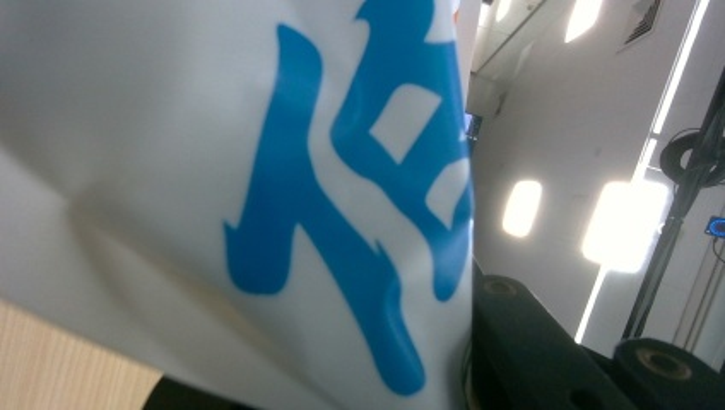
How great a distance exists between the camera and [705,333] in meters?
1.422

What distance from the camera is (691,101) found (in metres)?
1.693

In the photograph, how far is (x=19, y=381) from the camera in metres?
0.194

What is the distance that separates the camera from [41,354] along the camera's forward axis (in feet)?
0.654

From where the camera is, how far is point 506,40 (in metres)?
2.970

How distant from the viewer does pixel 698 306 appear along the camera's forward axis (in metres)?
1.423

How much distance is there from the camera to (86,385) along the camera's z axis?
247 mm

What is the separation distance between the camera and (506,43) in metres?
2.986
